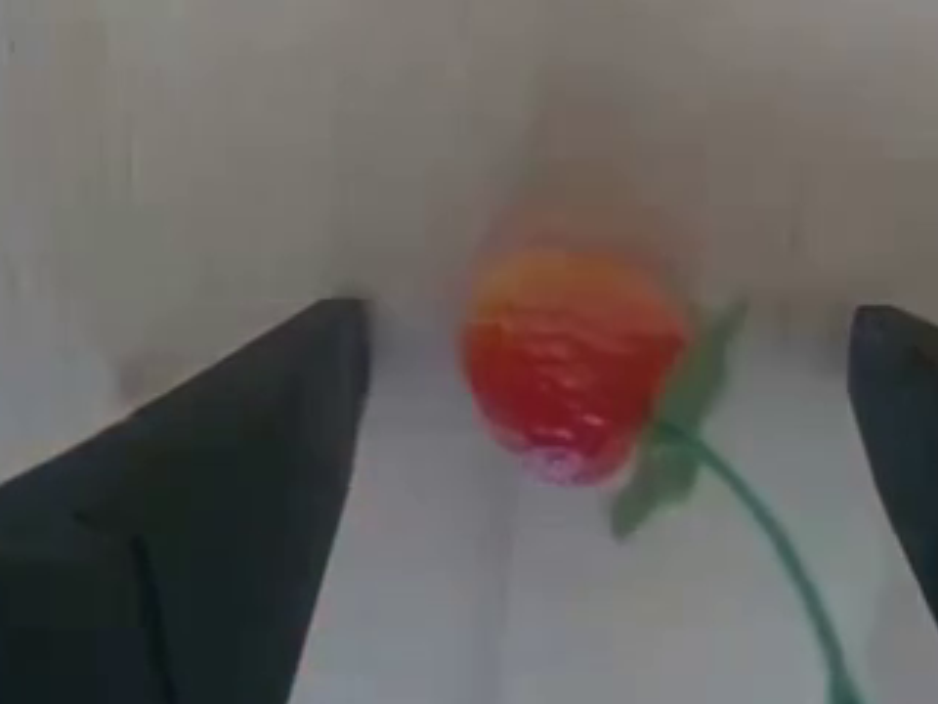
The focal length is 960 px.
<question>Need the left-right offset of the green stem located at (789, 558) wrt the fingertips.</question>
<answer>0.9 inches right</answer>
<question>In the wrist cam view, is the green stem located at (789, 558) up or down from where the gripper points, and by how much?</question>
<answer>1.0 inches down</answer>
